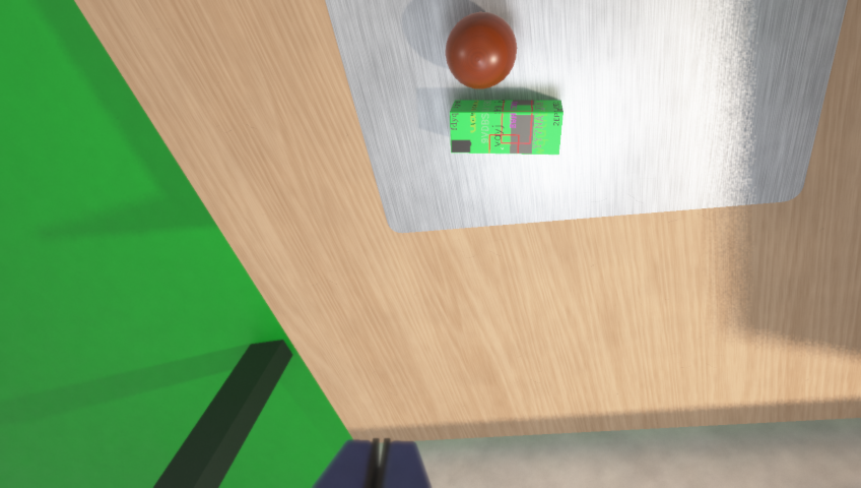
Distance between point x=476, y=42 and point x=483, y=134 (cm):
7.4 cm
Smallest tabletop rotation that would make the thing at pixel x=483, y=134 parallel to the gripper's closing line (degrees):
4 deg
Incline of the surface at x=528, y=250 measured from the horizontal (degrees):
0 deg
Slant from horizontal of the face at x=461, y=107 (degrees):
89 deg
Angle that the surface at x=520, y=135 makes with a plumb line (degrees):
90 deg
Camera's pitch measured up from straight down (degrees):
35 deg
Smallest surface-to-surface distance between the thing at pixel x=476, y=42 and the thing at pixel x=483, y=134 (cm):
1.7 cm
